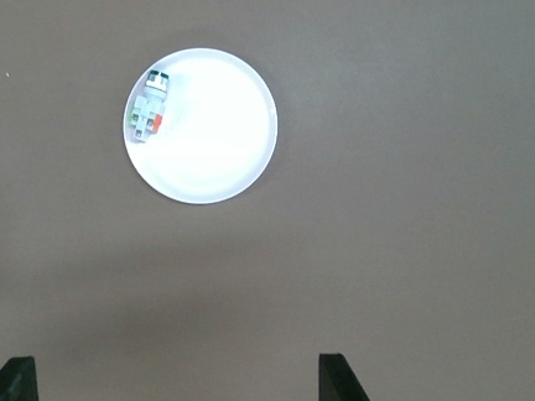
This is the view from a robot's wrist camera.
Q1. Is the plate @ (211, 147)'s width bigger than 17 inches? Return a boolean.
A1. false

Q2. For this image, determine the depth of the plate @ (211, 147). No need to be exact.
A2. 59 centimeters

